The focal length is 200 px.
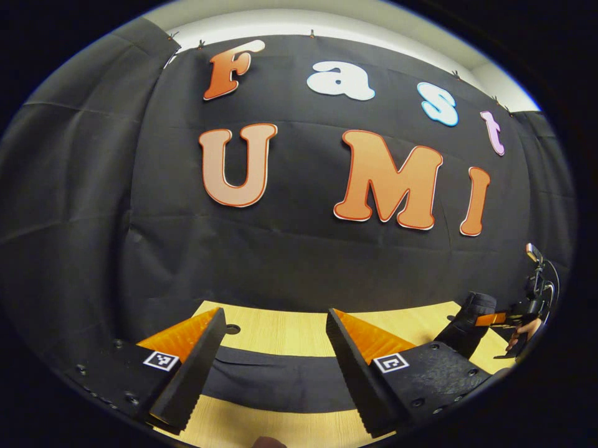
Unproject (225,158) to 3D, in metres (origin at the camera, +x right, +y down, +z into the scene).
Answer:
(-0.186, -0.195, 0.469)

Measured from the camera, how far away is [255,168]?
46.5 centimetres

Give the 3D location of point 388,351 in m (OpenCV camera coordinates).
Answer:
(0.052, 0.078, 0.080)

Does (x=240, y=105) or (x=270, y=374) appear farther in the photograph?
(x=240, y=105)

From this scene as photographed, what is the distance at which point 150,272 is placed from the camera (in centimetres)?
50.6

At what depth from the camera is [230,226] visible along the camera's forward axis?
1.681 ft

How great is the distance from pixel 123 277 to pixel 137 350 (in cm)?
63.3

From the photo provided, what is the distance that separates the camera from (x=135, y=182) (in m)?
0.450

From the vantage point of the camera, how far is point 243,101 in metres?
0.433

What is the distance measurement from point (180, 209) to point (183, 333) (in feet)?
1.672

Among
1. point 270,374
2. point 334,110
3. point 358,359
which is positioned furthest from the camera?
point 334,110

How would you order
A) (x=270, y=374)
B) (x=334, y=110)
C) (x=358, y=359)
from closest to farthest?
(x=358, y=359)
(x=270, y=374)
(x=334, y=110)

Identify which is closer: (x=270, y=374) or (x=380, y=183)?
(x=270, y=374)

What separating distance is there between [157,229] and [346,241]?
0.552 metres

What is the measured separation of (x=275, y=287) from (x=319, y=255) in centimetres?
16.9

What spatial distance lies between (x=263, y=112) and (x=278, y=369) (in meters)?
0.694

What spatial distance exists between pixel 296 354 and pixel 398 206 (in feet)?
1.568

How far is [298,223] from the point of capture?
0.486 meters

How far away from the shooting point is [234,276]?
547 millimetres

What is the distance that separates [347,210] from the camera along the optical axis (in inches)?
18.19

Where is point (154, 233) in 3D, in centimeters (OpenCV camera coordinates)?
(-44.6, 3.2, 49.9)

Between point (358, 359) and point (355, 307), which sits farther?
point (355, 307)

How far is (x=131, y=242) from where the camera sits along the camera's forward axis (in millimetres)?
473
